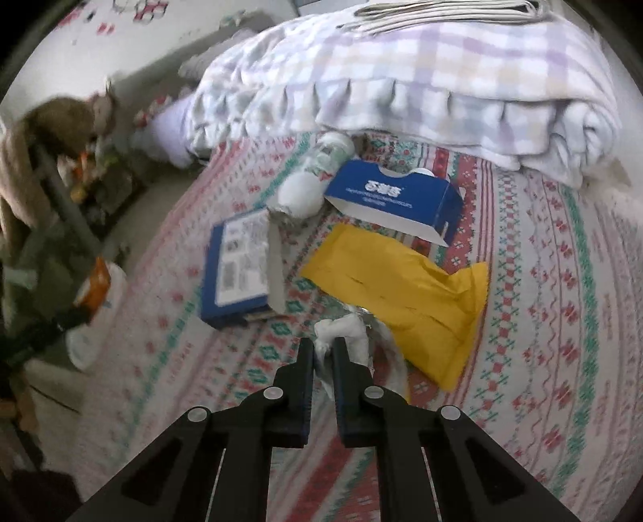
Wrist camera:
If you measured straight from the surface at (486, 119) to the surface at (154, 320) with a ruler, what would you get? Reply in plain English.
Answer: The distance of the surface at (486, 119) from the surface at (154, 320) is about 13.4 inches.
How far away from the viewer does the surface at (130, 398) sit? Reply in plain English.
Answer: The distance from the camera to the surface at (130, 398) is 6.2 inches.
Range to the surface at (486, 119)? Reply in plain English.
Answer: By my estimate, the surface at (486, 119) is 5.2 inches from the camera.
